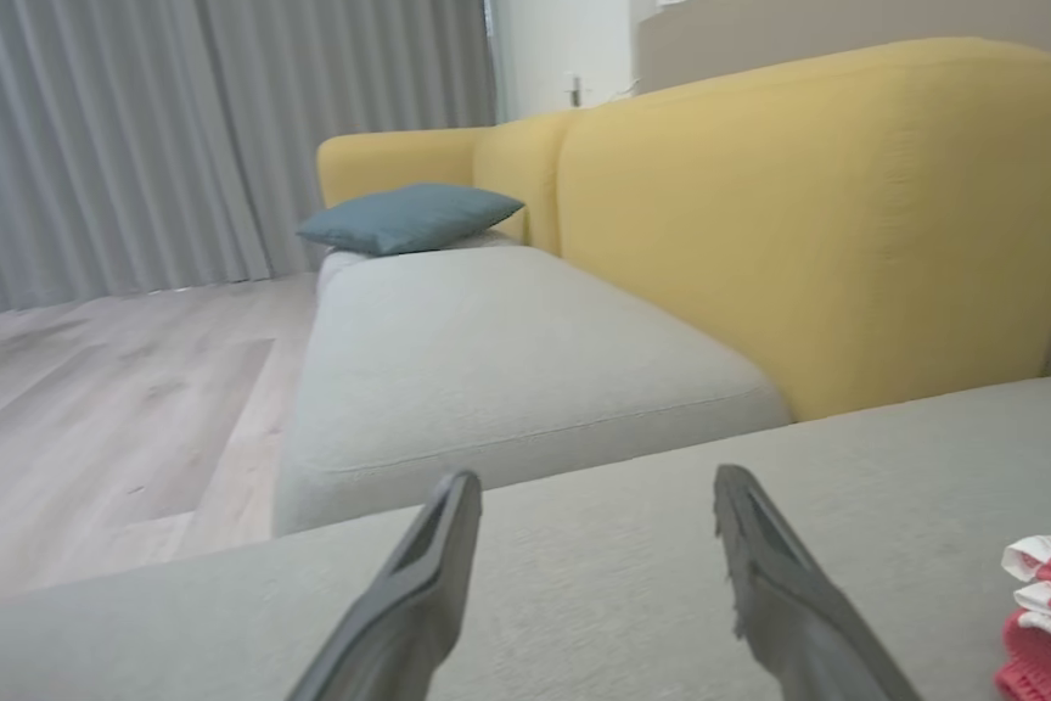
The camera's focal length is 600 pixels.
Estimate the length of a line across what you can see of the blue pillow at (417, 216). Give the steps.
Real size ≈ 64.9 cm
Edge pixels: (298, 233), (522, 203)
Size in the image = sqrt((522 - 298)^2 + (233 - 203)^2) = 226 px
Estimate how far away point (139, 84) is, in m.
2.801
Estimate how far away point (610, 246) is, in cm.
124.2
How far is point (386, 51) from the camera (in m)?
3.128
